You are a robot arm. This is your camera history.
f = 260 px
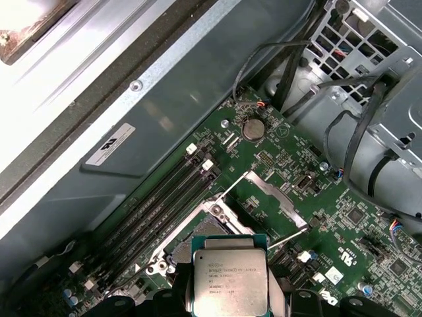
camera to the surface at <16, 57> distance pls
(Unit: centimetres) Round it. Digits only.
28
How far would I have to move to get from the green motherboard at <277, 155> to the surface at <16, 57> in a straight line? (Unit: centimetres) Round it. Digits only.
30
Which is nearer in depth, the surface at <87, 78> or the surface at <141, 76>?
surface at <141, 76>
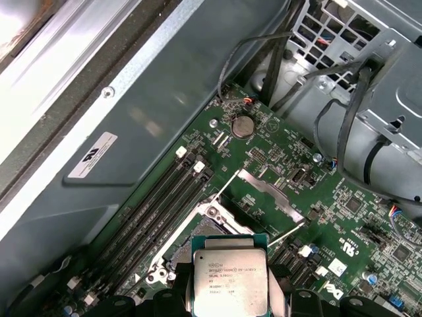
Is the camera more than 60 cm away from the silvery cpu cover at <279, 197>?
no
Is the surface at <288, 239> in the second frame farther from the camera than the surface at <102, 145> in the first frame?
yes
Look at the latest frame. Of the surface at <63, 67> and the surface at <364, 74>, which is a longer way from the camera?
surface at <63, 67>
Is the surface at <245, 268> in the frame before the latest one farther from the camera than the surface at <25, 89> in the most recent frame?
no
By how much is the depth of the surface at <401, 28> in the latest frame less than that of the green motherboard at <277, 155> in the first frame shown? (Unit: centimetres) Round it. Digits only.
8
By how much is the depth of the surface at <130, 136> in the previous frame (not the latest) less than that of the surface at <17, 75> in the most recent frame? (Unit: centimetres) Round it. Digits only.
13
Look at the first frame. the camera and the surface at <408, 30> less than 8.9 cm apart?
no
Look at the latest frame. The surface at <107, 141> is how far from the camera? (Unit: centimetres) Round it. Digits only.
14
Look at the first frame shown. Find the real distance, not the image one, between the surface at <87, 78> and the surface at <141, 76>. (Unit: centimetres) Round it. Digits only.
22
